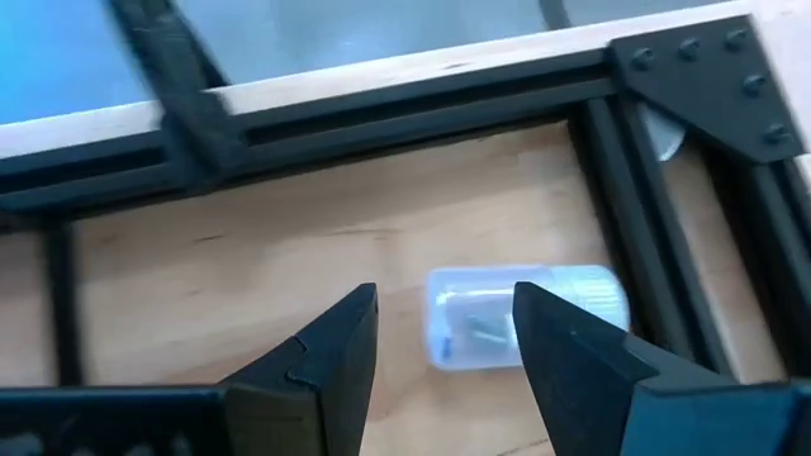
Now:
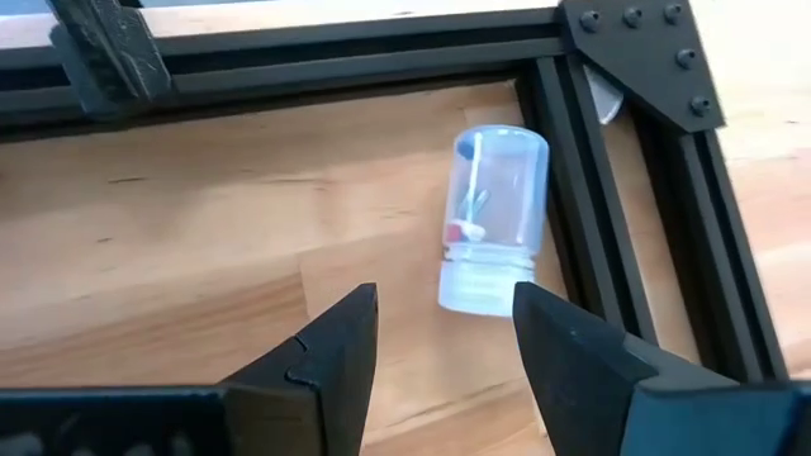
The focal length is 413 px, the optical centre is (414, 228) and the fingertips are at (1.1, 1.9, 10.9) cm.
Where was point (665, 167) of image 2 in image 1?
[739, 199]
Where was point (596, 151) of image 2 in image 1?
[654, 186]
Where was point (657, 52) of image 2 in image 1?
[719, 82]
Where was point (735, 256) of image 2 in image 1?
out of view
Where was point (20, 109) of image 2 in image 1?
[132, 185]
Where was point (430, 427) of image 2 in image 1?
out of view
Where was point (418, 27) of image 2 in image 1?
[468, 81]
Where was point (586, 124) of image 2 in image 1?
[643, 161]
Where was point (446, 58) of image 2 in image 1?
[496, 109]
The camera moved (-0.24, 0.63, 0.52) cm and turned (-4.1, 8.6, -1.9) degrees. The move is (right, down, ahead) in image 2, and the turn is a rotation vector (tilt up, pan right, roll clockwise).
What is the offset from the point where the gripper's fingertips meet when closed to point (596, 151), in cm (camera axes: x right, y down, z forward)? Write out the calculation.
Match in image 1: (654, 186)
Lens distortion: small, but the point shifts too little to triangulate reliably
Estimated depth: about 15.8 cm
Right of the camera = (x - centre x) * depth / focal length = (596 - 414) * 15.8 / 413 = 7.0 cm
Down from the camera = (y - centre y) * depth / focal length = (151 - 228) * 15.8 / 413 = -2.9 cm
Offset = (right, down, depth) - fingertips = (7.0, -2.9, 15.8) - (1.1, 1.9, 10.9) = (5.9, -4.8, 4.9) cm
Between the fingers? no
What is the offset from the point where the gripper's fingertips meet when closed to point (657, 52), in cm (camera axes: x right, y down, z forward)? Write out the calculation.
Match in image 1: (719, 82)
Lens distortion: small
Corrected for the turn = (719, 82) rotated by (4.1, -8.6, 1.9) degrees = (643, 72)
Shift in y = 72 - 52 = 20 px
Pixels from centre = 72 - 228 = -156 px
Depth = (focal length * move down - pixels from centre * move ahead) / shift = (413 * 0.63 - (-156) * 0.52) / 20 = (260.19 - (-81.12)) / 20 = 341.31 / 20 = 17.1 cm
Right of the camera: about 10.2 cm
Down from the camera: about -7.4 cm
Offset = (right, down, depth) - fingertips = (10.2, -7.4, 17.1) - (1.1, 1.9, 10.9) = (9.1, -9.3, 6.2) cm
Between the fingers? no
